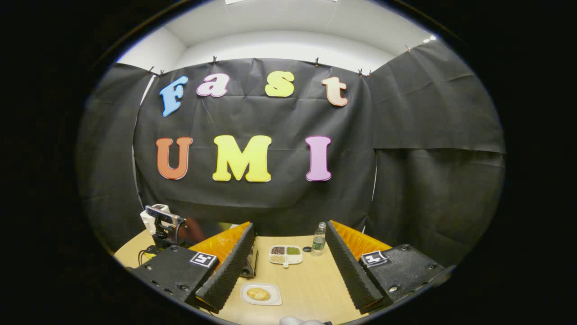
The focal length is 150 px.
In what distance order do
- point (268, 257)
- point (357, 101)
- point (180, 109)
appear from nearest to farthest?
point (268, 257) → point (180, 109) → point (357, 101)

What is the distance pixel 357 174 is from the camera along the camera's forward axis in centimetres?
89.7

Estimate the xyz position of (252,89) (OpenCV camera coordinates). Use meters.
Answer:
(-0.239, -0.555, 0.783)

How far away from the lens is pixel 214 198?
2.537 ft

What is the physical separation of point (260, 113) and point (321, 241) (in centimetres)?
84.9

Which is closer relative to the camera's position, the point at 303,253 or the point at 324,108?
the point at 303,253

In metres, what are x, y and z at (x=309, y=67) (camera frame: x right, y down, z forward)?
(0.145, -0.815, 0.817)

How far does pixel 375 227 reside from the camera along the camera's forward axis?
31.49 inches

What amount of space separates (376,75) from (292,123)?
834 mm

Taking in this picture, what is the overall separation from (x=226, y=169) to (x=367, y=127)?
0.99m

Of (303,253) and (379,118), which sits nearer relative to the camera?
(303,253)

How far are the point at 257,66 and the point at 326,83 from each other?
0.51m

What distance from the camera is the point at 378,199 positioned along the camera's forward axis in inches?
32.82

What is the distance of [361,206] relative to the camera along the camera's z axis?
35.76 inches

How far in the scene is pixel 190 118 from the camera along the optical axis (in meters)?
0.70

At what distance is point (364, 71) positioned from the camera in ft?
2.85

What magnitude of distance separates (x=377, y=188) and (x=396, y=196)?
7.17 inches

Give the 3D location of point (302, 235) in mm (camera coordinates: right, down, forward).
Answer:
(86, 527, 855)

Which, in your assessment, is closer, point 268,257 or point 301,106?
point 268,257

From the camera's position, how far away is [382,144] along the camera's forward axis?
2.641 ft

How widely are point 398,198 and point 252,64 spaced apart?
1.40m

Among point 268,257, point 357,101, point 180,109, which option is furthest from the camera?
point 357,101

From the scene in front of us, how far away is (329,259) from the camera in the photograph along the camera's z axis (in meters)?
0.54
